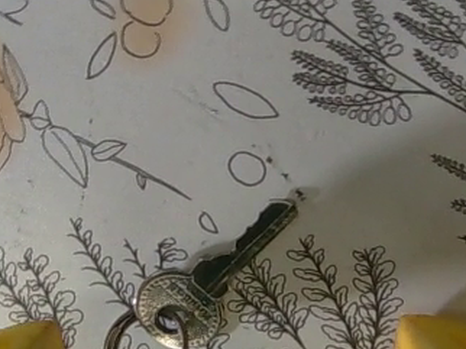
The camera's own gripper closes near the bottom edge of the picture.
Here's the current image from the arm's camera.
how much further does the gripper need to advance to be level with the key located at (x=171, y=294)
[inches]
0.3 in
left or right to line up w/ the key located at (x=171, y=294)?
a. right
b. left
b.
